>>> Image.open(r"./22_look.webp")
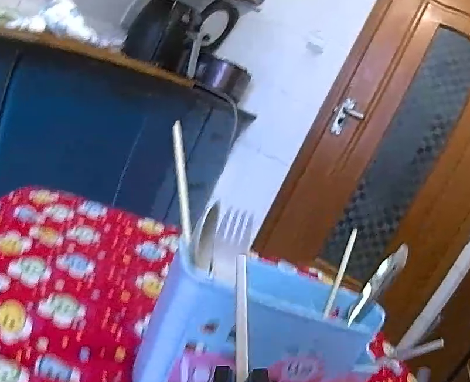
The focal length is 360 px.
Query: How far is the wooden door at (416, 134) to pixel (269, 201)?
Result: The distance of the wooden door at (416, 134) from pixel (269, 201) is about 2.4 feet.
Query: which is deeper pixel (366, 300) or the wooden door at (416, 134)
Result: Between pixel (366, 300) and the wooden door at (416, 134), the object deeper in the scene is the wooden door at (416, 134).
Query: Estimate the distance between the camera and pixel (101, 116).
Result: The range from the camera to pixel (101, 116) is 2.7 feet.
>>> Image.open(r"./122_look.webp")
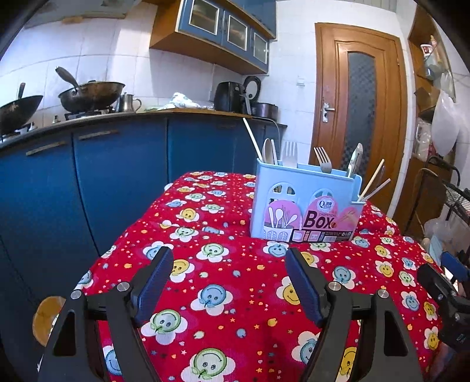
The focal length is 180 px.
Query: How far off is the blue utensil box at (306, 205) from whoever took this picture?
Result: The distance from the camera to the blue utensil box at (306, 205) comes out to 0.8 feet.
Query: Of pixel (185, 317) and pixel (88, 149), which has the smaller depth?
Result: Pixel (185, 317) and pixel (88, 149) differ in depth, and the closer of them is pixel (185, 317).
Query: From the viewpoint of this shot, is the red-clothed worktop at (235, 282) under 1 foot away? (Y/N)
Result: Y
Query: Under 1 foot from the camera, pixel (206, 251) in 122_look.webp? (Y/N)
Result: Y
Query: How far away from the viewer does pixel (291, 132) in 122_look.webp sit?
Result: The depth of pixel (291, 132) in 122_look.webp is 5.0 feet.
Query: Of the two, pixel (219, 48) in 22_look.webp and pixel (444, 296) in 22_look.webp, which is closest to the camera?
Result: Between pixel (219, 48) in 22_look.webp and pixel (444, 296) in 22_look.webp, the one closer to the camera is pixel (444, 296) in 22_look.webp.
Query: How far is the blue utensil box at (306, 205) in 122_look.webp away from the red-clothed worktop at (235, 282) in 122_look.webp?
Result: Taking depth into account, the blue utensil box at (306, 205) in 122_look.webp and the red-clothed worktop at (235, 282) in 122_look.webp are 0.5 feet apart.
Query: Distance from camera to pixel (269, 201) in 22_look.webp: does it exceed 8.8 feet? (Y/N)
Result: N
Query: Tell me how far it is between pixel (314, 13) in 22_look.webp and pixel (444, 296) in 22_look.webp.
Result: The real-world distance between pixel (314, 13) in 22_look.webp and pixel (444, 296) in 22_look.webp is approximately 4.7 feet.
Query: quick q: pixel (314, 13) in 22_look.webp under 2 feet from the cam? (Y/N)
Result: N
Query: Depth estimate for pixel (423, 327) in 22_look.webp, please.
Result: The distance from the camera to pixel (423, 327) in 22_look.webp comes out to 4.5 feet.
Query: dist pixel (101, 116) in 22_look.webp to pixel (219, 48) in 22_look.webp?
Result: A straight line from pixel (101, 116) in 22_look.webp to pixel (219, 48) in 22_look.webp would be 3.5 feet long.
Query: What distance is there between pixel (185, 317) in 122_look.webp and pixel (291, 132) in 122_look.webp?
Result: A straight line from pixel (185, 317) in 122_look.webp to pixel (291, 132) in 122_look.webp would be 5.5 feet long.
